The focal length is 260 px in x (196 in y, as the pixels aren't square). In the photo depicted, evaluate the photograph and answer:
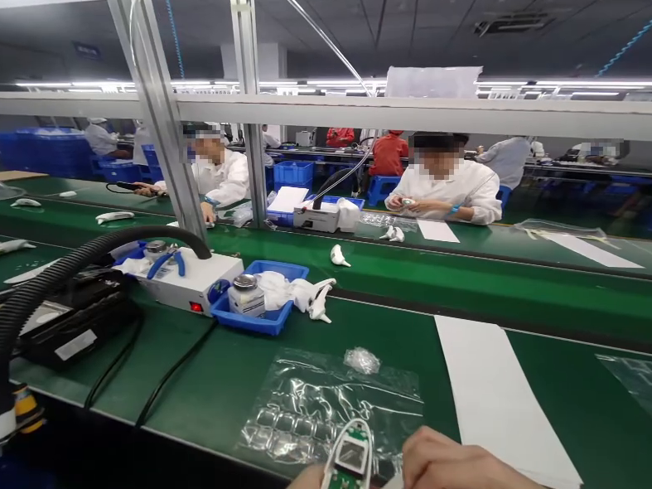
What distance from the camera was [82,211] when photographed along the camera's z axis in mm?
1117

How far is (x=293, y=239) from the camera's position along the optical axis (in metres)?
0.965

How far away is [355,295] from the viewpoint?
0.614 metres

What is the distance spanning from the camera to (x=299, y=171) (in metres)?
3.236

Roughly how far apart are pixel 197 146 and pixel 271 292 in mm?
1205

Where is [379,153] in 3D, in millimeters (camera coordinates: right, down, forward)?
(670, -1517, 3237)

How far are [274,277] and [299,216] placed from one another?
15.77 inches

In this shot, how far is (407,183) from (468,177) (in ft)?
0.919

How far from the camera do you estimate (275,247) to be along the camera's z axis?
101.5 centimetres

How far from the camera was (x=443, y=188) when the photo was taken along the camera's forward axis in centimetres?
116.8

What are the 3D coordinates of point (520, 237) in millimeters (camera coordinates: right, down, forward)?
(773, -40, 1076)

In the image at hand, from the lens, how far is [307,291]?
0.548 metres

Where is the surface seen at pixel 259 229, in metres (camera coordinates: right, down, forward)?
(-0.254, -0.075, 0.961)

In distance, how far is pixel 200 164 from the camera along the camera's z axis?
1.331m

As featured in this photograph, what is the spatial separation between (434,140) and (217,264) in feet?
3.171

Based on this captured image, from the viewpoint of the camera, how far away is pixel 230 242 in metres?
1.527
